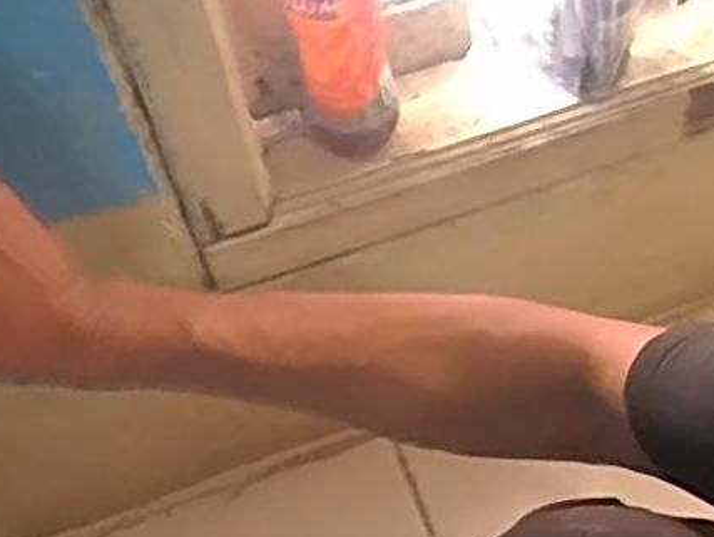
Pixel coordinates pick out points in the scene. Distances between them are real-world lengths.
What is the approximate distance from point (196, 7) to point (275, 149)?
0.16 m

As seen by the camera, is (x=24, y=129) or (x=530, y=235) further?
(x=530, y=235)

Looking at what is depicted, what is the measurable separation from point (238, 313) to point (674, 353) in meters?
0.19

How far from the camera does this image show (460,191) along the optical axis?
668mm

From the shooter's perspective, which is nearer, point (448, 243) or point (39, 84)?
point (39, 84)

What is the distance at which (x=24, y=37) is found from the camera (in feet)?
1.64

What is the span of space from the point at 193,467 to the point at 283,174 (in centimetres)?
28.6

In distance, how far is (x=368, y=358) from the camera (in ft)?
1.48

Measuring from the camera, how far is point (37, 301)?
17.15 inches

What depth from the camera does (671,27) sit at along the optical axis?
68.1cm

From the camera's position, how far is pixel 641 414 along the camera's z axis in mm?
406

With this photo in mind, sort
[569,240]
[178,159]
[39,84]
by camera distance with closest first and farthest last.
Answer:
[39,84]
[178,159]
[569,240]

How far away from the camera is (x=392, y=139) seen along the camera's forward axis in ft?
2.19

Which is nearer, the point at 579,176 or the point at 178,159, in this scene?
the point at 178,159

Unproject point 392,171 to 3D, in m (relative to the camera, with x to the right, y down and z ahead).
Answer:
(0.024, -0.062, 0.651)

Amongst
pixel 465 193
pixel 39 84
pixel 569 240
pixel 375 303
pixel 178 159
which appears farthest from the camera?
pixel 569 240

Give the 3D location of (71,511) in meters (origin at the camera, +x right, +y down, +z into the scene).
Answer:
(-0.224, 0.192, 0.821)

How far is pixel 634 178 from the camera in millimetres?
719

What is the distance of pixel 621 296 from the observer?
0.81 metres

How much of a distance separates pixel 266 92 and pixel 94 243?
0.535 feet

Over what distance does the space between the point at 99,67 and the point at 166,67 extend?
33mm

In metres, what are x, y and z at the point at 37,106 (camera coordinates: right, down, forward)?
(-0.160, -0.082, 0.529)

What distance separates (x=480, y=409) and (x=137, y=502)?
1.493 feet
